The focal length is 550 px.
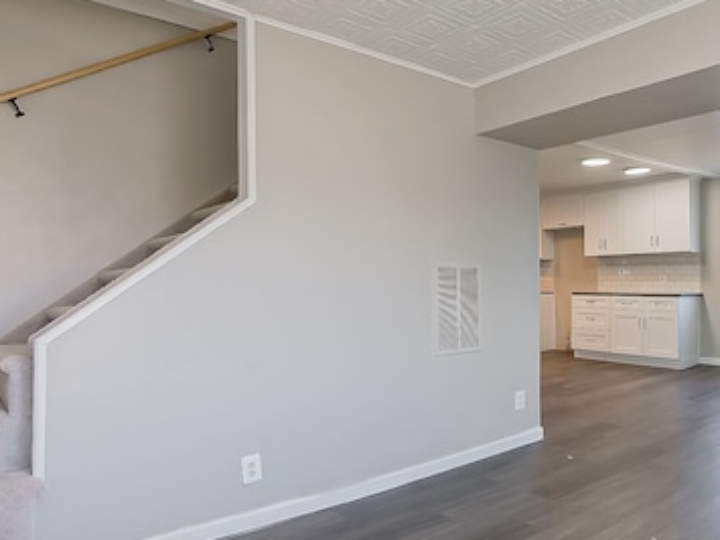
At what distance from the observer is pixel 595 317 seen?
24.2ft

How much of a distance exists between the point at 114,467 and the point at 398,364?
1457 mm

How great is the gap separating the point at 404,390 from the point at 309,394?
61 centimetres

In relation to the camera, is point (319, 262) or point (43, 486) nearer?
point (43, 486)

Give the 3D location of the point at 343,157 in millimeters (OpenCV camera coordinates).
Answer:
(-56, -595, 3072)

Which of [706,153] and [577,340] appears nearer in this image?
[706,153]

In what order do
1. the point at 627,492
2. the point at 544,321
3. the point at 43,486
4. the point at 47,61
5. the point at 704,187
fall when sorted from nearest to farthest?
the point at 43,486
the point at 627,492
the point at 47,61
the point at 704,187
the point at 544,321

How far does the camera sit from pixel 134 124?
11.4 ft

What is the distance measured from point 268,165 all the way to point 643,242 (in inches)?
230

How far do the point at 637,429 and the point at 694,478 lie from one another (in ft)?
3.54

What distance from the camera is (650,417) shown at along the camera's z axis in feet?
14.0

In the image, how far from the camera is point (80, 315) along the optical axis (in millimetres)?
2423

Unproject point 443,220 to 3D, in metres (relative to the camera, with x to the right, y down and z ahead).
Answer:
(0.54, -0.30, 3.43)

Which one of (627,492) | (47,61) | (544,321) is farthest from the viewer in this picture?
(544,321)

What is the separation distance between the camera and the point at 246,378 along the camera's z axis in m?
2.76

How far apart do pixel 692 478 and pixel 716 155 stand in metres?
3.99

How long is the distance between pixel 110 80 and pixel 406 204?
1.77m

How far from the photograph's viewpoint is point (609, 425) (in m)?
4.13

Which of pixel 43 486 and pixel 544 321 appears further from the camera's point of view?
pixel 544 321

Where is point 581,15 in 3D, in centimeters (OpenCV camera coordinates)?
(108, -123, 259)

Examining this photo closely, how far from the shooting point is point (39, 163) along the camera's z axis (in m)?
3.25

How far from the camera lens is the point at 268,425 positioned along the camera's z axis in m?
2.79

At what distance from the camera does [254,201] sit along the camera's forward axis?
9.17 feet
